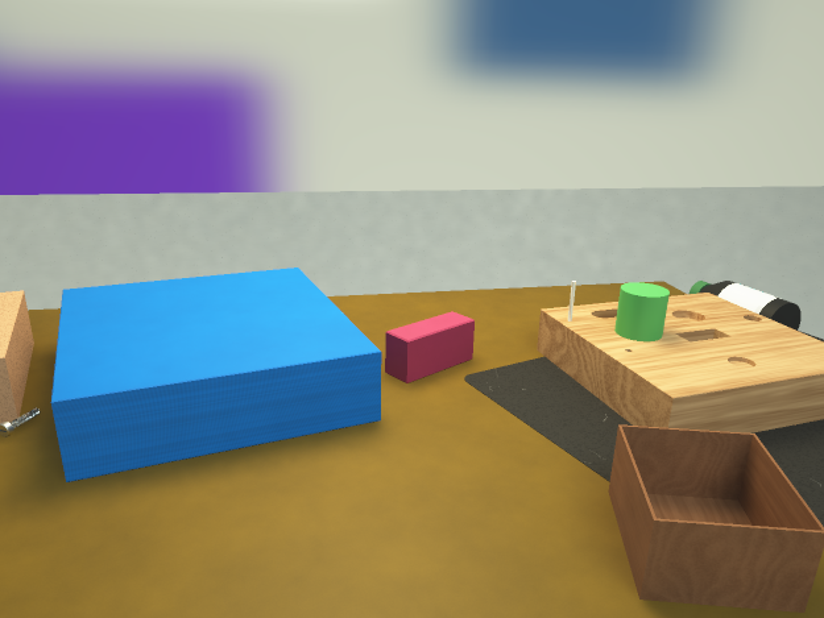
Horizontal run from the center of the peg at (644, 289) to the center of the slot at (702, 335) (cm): 6.1
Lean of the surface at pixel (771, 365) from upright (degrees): 90
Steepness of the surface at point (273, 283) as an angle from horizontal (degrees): 0
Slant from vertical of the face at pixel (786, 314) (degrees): 0
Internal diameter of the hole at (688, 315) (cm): 3.2
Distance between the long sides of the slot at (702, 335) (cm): 2.2
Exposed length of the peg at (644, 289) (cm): 4.3
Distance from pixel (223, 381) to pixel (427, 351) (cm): 20.6
